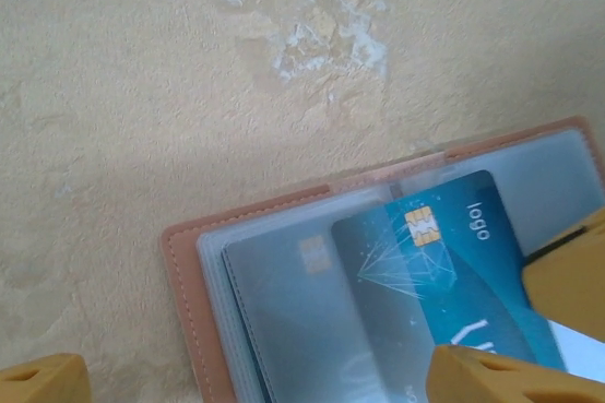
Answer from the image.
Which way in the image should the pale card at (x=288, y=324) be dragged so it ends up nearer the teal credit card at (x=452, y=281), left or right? right
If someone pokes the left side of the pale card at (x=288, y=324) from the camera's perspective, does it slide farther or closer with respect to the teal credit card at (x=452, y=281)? closer
